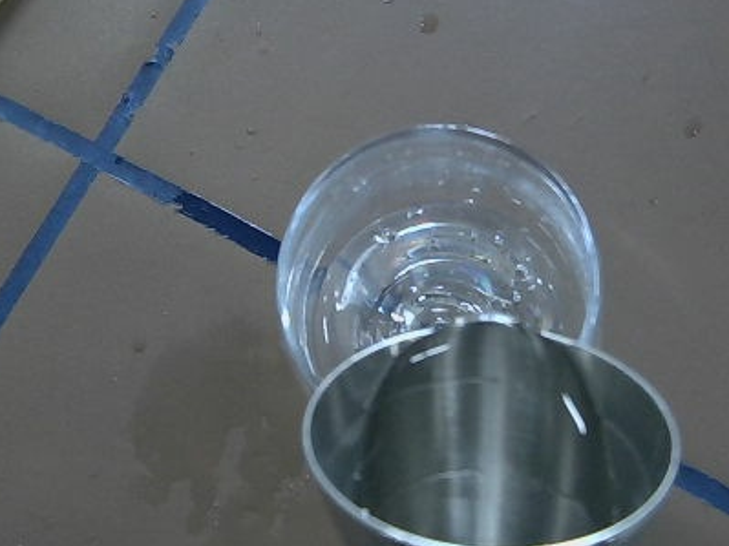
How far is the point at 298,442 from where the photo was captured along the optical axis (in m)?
0.36

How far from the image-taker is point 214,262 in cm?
37.4

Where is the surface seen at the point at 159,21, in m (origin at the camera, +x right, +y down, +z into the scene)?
(-0.095, -0.118, 0.397)

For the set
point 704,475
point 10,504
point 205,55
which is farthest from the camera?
point 205,55

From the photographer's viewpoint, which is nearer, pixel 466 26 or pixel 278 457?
pixel 278 457

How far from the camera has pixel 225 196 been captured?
1.242 ft

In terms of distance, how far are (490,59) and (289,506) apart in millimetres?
211

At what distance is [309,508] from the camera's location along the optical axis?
13.84 inches

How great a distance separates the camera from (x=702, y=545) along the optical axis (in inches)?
13.05

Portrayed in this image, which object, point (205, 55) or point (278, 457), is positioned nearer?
point (278, 457)

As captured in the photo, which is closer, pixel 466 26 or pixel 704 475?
pixel 704 475

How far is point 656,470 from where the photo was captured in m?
0.20

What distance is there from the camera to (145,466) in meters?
0.36

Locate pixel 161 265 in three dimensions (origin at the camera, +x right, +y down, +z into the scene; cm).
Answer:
(-8.8, -0.3, 37.6)

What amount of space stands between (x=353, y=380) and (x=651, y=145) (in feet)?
0.70

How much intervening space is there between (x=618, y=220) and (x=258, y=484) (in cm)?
18.7

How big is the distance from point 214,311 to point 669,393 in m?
0.19

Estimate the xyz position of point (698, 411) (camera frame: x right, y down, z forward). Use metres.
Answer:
(0.135, 0.056, 0.340)

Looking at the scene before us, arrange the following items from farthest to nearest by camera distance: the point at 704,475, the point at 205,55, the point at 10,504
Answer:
the point at 205,55, the point at 10,504, the point at 704,475

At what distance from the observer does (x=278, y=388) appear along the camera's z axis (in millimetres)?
361

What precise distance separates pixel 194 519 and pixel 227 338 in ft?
0.24

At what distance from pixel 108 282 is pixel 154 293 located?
0.02 metres

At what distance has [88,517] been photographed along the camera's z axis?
14.21 inches
